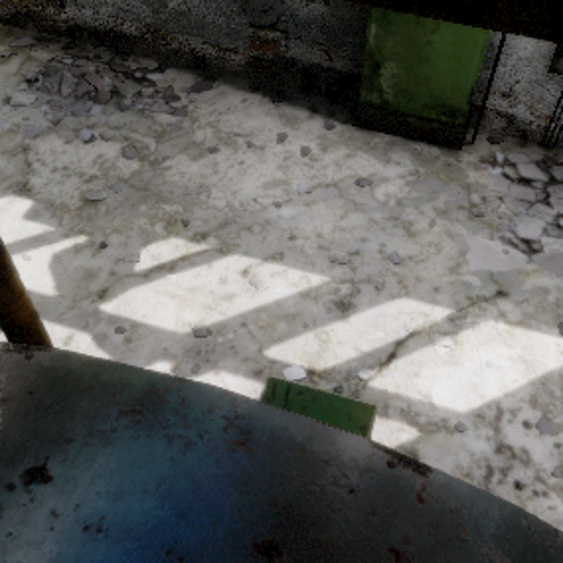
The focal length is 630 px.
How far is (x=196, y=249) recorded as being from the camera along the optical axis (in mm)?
6615

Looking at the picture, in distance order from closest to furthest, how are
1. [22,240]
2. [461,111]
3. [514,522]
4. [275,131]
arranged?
[514,522]
[22,240]
[461,111]
[275,131]

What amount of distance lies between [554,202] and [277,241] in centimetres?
322

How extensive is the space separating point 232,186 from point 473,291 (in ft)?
9.56

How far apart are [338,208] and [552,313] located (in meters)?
2.51

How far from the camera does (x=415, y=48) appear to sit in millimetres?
6908

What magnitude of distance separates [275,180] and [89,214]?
2059mm

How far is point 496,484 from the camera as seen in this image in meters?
5.03

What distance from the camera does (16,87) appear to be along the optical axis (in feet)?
27.3

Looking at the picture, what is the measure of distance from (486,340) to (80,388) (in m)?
5.13

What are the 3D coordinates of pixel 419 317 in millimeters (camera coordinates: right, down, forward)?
(1368, 341, 6077)

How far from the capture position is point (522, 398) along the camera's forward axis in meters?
5.52

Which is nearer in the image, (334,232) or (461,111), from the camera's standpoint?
(334,232)

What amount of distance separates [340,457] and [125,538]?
429mm

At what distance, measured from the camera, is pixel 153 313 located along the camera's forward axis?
20.0ft

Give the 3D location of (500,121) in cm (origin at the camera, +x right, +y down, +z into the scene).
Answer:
(279, -202, 774)

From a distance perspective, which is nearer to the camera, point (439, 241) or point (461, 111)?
point (439, 241)

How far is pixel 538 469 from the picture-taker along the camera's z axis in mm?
5106

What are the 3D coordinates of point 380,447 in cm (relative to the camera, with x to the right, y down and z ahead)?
(21, 34, 131)

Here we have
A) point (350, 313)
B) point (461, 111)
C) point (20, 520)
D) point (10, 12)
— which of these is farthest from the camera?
point (10, 12)

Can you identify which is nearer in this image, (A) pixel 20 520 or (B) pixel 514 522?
(A) pixel 20 520

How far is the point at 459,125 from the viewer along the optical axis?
7.45 meters

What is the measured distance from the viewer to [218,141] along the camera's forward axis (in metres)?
7.73
